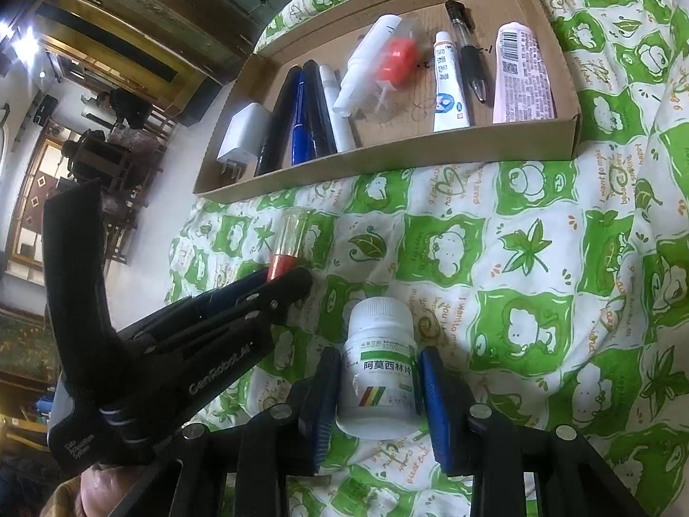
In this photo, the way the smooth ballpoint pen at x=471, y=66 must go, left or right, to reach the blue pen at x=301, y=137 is left.
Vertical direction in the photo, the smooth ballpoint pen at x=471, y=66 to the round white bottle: down.
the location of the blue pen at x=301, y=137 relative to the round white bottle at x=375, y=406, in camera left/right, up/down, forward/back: 2.3 inches left, 6.0 inches up and 4.3 inches forward
